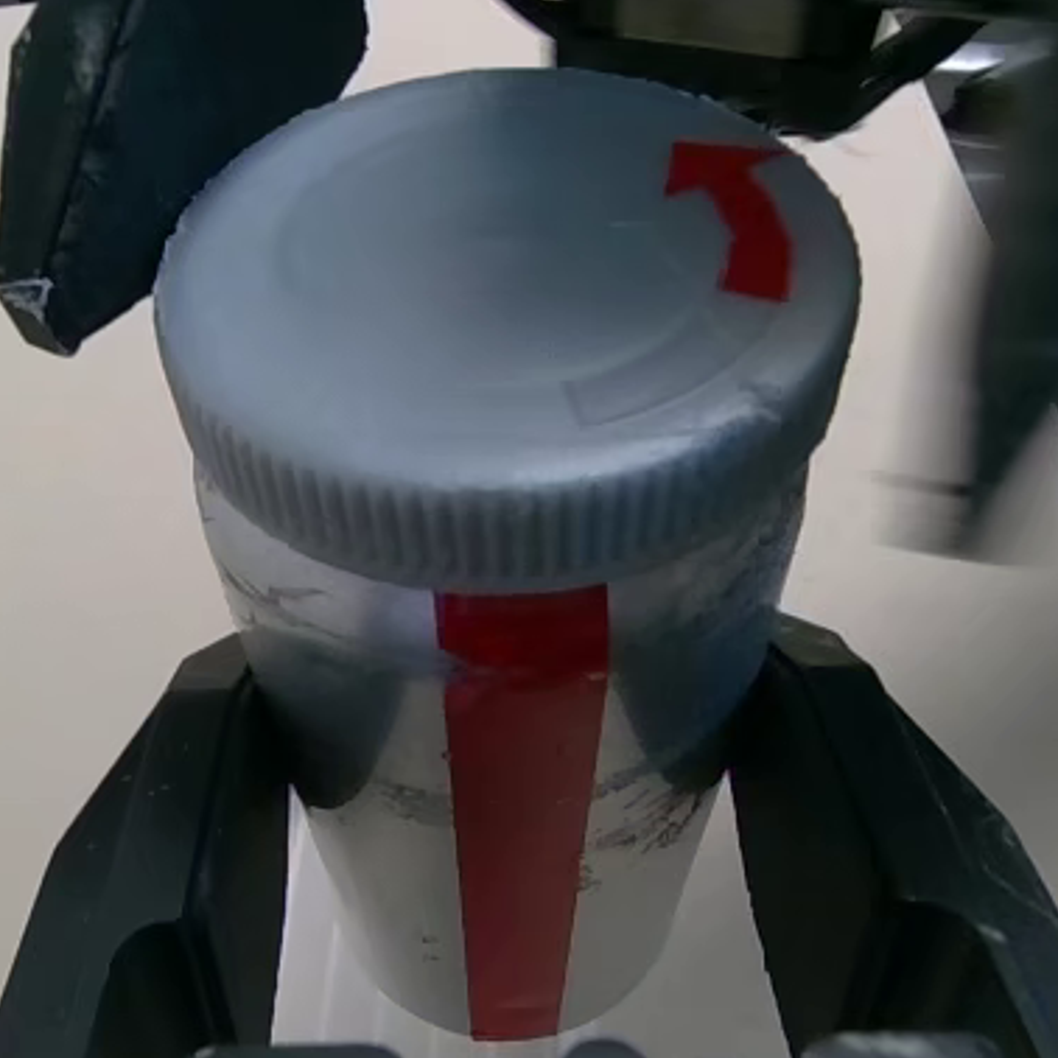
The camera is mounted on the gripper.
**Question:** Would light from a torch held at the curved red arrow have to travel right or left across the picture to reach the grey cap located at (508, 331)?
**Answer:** left

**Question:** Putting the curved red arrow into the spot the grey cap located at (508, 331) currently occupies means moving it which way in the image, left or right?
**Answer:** left

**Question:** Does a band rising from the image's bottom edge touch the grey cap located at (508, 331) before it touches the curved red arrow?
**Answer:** yes

